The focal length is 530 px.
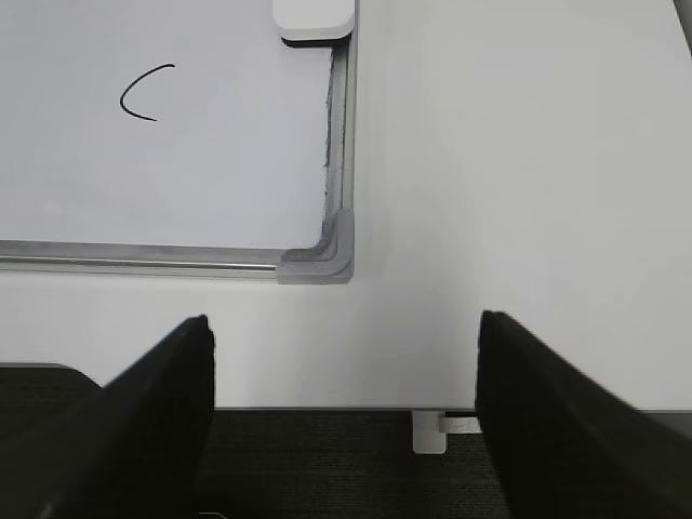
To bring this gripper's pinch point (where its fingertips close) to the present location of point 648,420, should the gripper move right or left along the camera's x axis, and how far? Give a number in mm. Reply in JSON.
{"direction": "right", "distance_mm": 44}

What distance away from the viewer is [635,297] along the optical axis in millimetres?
333

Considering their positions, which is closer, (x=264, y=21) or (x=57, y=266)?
(x=57, y=266)

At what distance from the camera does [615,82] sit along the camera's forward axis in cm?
40.7

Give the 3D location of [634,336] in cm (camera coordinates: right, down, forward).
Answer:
(17.2, 5.8, 32.2)

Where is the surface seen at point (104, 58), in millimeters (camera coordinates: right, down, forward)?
(-184, -136, 403)

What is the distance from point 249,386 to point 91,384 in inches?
3.64

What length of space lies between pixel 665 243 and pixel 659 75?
0.480 ft

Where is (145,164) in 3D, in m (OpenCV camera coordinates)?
(-0.138, -0.051, 0.363)

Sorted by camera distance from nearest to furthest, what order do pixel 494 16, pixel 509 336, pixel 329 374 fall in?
pixel 509 336, pixel 329 374, pixel 494 16

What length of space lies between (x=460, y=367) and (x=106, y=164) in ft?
0.88

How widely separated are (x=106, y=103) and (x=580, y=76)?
1.159 ft

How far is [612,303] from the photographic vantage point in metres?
0.33

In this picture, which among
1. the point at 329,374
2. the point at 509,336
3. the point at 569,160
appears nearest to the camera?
the point at 509,336

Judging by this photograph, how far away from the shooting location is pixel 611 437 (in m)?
0.07

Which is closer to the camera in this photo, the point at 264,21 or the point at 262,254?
the point at 262,254

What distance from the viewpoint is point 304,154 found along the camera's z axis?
14.41 inches

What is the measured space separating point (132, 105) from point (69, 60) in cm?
6.8

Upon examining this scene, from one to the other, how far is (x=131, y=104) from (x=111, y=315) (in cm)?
15.7

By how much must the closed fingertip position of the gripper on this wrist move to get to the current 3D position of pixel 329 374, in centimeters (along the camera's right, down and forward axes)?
(-1.0, 5.4, 19.0)

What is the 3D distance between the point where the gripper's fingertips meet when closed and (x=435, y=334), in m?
0.21

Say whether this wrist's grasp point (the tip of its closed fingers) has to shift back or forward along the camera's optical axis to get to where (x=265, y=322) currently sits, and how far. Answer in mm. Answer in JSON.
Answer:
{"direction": "forward", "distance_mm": 202}

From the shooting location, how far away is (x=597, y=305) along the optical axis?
330mm

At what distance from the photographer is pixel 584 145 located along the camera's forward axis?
382mm

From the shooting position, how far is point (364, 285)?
33.4 centimetres

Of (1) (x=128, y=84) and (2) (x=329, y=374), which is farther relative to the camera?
(1) (x=128, y=84)

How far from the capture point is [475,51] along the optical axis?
418mm
